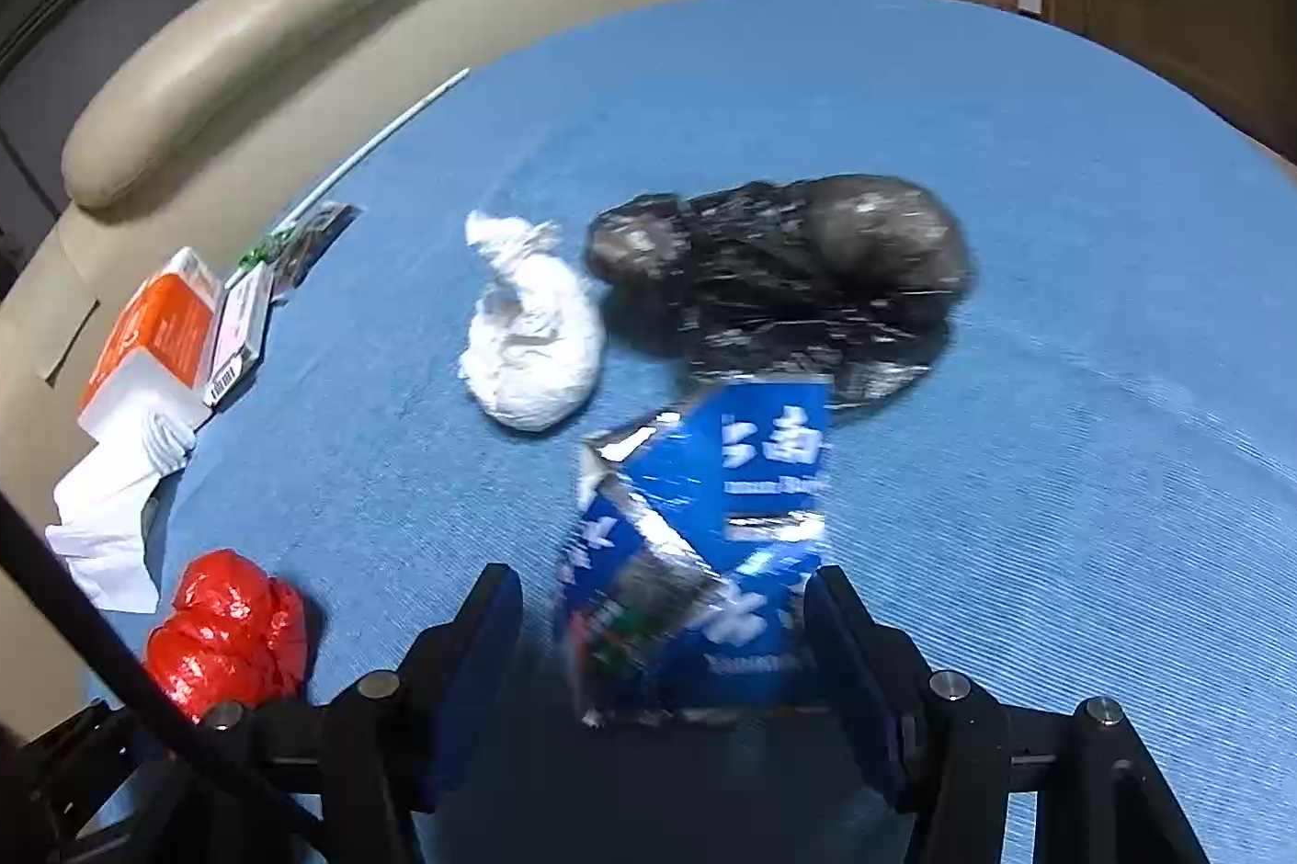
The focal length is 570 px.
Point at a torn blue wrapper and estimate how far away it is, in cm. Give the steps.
Position in the image: (691, 553)
Edges: (566, 545), (821, 552)
Size in the image = √((821 − 566)² + (552 − 545)²) = 255 px
Real size ≈ 5.5 cm
Distance from the camera = focal length × real size / size in the image = 570 × 5.5 / 255 = 12.3 cm
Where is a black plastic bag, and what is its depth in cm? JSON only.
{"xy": [839, 275], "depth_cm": 14.9}
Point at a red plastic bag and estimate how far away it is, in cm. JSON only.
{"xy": [232, 641], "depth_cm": 12.5}
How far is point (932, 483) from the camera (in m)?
0.144
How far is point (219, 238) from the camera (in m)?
0.410
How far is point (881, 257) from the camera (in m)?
0.144
